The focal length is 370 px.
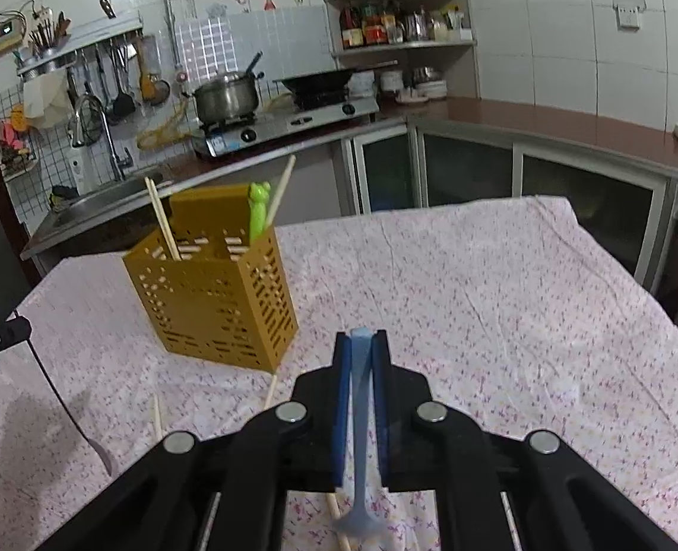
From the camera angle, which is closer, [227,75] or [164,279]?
[164,279]

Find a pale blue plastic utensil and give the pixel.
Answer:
(359, 438)

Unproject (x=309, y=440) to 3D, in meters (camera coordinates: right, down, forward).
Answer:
(-0.007, 0.035, 0.072)

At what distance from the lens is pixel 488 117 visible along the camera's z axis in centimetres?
118.7

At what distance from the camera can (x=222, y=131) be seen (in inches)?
44.95

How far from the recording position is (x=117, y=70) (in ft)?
3.680

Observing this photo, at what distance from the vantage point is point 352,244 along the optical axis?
0.546 metres

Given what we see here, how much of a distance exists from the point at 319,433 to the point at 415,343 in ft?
0.973

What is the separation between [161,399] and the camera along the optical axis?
0.334 m

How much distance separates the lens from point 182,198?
1.206 feet

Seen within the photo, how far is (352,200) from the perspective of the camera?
143.0 centimetres

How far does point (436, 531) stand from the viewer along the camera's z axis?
0.198m

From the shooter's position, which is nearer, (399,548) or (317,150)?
(399,548)

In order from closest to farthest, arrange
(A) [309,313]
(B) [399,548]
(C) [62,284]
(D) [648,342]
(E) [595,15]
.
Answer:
(B) [399,548] → (D) [648,342] → (A) [309,313] → (C) [62,284] → (E) [595,15]

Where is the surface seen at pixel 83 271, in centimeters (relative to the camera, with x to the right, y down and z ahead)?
(-51.9, 0.4, 61.0)

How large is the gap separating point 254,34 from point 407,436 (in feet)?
6.053

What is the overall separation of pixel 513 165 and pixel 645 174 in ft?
1.535

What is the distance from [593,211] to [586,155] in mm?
189
